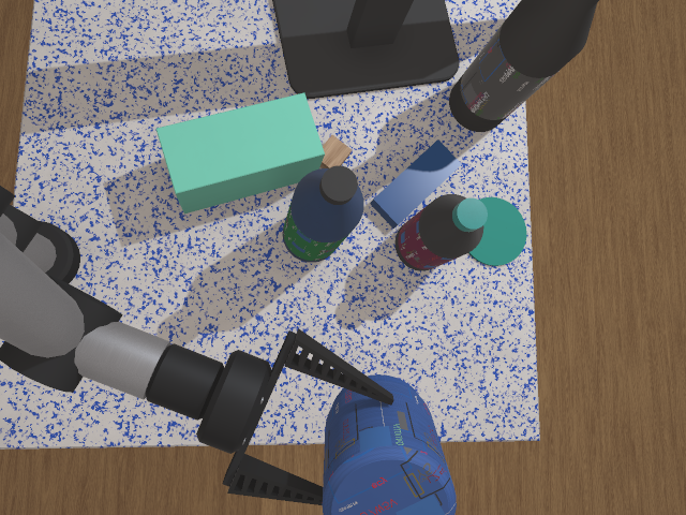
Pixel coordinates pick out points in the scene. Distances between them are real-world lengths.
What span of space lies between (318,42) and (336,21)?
3.6 centimetres

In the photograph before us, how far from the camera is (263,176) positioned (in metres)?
0.612

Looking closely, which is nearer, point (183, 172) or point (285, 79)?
point (183, 172)

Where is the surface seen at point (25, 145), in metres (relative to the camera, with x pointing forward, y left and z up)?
(0.642, 0.352, 0.124)

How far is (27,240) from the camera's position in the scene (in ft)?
1.622

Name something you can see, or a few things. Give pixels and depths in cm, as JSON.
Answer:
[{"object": "block", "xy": [415, 184], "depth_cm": 68.7}, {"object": "bottle", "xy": [323, 212], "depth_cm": 50.1}, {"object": "jar", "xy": [384, 456], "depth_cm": 36.5}, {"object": "box", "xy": [241, 151], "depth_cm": 59.0}]

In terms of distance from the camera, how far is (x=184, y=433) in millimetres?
622

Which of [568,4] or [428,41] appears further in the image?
[428,41]

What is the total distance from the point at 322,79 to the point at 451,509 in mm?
508

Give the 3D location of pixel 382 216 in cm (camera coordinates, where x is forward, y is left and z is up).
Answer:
(69.5, -4.7, 5.0)

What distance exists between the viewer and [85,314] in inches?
15.20

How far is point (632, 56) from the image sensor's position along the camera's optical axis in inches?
75.27

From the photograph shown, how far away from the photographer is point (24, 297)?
0.299 meters

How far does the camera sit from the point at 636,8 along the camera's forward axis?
194.4cm

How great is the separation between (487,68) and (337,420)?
1.342 feet

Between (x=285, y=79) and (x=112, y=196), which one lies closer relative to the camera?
(x=112, y=196)

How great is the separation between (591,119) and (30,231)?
1770 millimetres

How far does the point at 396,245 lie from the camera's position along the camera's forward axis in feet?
2.261
